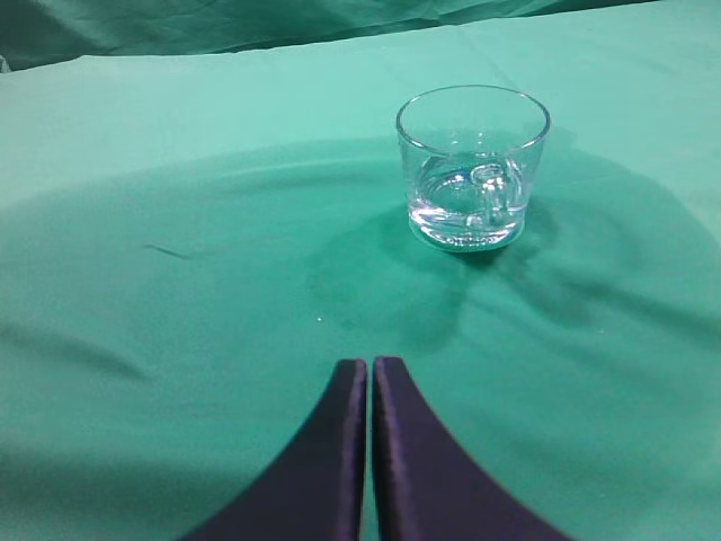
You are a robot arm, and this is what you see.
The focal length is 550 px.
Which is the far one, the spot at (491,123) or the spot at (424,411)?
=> The spot at (491,123).
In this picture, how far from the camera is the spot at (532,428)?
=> Roughly 25.4 centimeters.
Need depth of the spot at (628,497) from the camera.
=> Roughly 22.7 centimeters.
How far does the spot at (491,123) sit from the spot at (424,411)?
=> Roughly 30.3 centimeters.
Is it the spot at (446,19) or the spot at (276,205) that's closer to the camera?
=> The spot at (276,205).
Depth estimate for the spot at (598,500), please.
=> Roughly 22.6 centimeters.
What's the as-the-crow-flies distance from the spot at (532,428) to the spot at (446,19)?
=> Roughly 60.5 centimeters.
